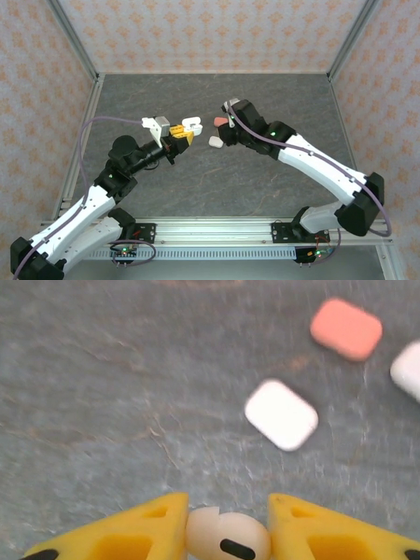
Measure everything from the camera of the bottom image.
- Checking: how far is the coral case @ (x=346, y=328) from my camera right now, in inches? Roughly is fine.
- 13 in
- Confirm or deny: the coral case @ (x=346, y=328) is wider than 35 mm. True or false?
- True
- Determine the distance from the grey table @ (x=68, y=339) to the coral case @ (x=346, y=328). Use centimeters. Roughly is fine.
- 29 cm
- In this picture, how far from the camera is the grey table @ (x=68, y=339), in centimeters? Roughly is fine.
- 39 cm
